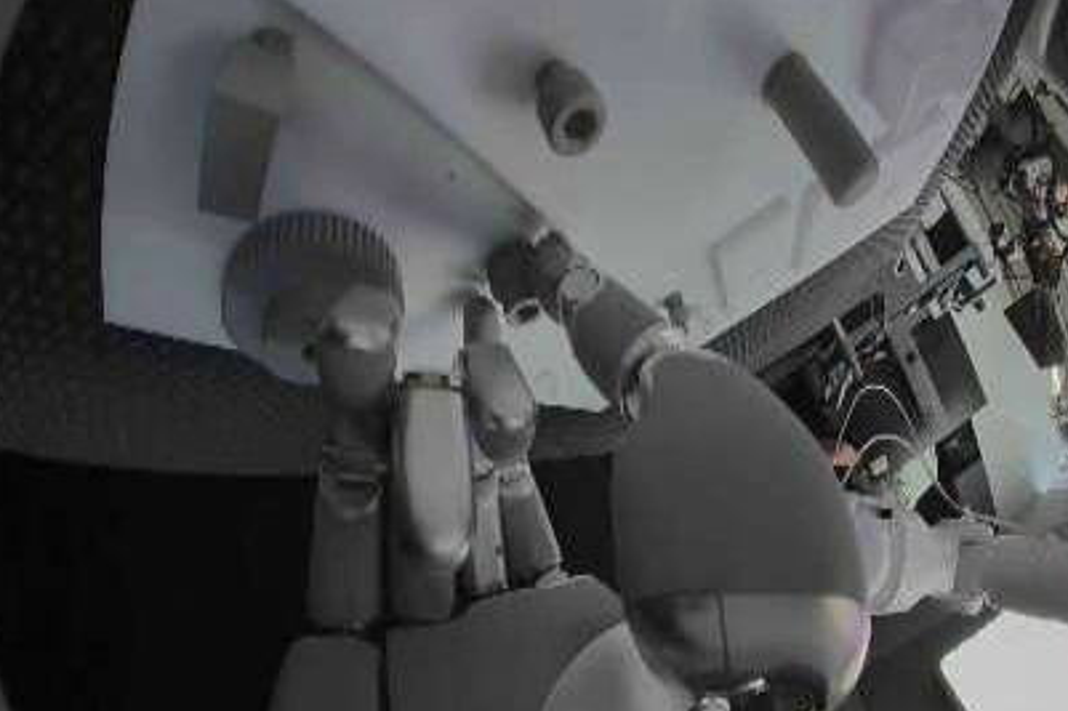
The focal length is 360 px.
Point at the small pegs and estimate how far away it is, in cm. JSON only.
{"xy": [568, 105], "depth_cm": 6.1}
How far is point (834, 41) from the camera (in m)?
0.080
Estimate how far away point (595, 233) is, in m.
0.128
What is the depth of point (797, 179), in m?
0.152
